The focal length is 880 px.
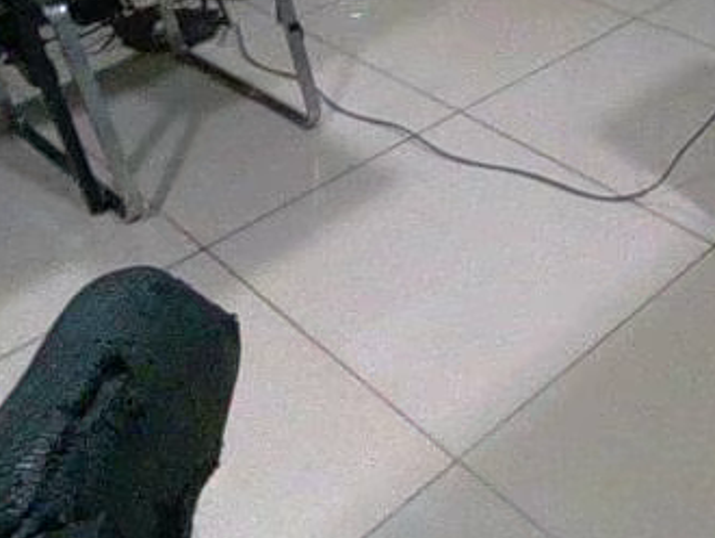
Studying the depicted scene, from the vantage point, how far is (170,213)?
1433mm

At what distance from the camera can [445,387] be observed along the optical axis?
1.100 m

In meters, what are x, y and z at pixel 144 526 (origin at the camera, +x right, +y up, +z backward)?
(-0.018, -0.022, -0.078)

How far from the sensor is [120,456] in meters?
0.075

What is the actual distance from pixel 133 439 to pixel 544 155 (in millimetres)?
1425

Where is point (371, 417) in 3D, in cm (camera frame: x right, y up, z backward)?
(1.9, -18.1, -108.0)

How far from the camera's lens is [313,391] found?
112.1cm

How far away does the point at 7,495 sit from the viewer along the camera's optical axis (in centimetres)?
6.6

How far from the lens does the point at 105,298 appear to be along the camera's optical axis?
3.49 inches

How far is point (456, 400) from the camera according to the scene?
3.555 feet

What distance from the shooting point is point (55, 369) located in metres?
0.078

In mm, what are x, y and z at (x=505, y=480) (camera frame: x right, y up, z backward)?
(170, -242, -997)

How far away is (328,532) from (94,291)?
92.9 cm

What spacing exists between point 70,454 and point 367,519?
0.947m

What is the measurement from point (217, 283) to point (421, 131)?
47.2 cm

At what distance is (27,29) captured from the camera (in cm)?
124.3
